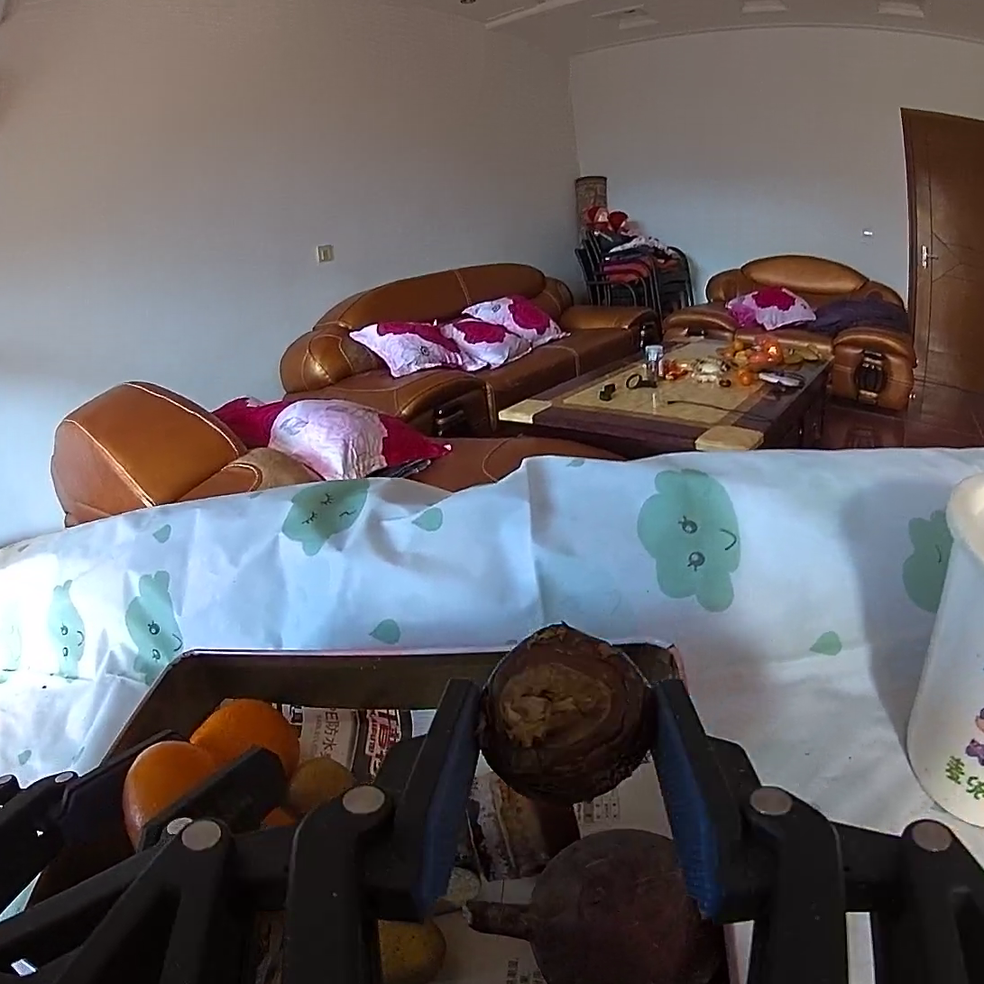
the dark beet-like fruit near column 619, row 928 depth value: 0.094 metres
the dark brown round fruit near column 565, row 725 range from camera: 0.103 metres
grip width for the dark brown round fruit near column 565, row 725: 0.036 metres
